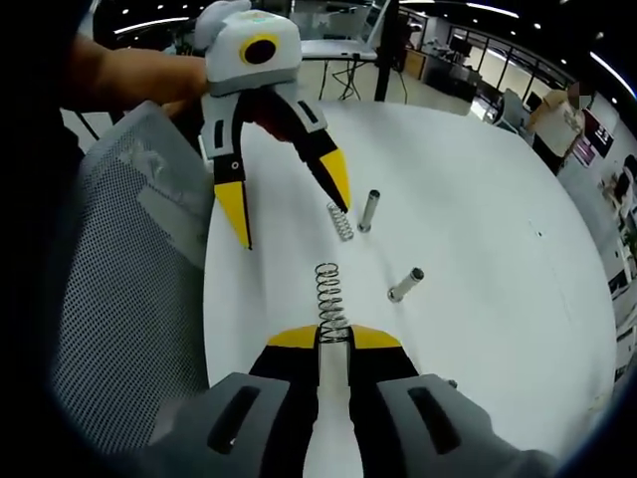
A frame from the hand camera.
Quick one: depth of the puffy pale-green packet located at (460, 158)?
This photo doesn't show any puffy pale-green packet.
